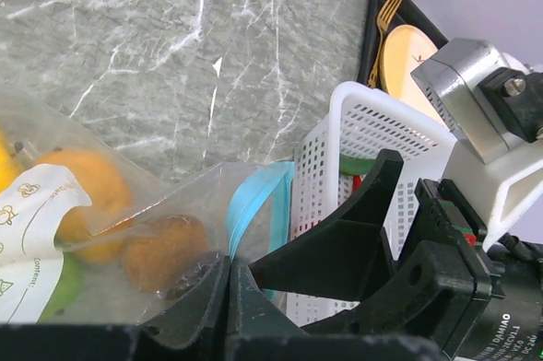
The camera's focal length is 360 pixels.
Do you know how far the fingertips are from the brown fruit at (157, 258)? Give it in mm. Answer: 164 mm.
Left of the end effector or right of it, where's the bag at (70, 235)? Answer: Left.
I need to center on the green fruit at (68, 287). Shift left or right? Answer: Left.
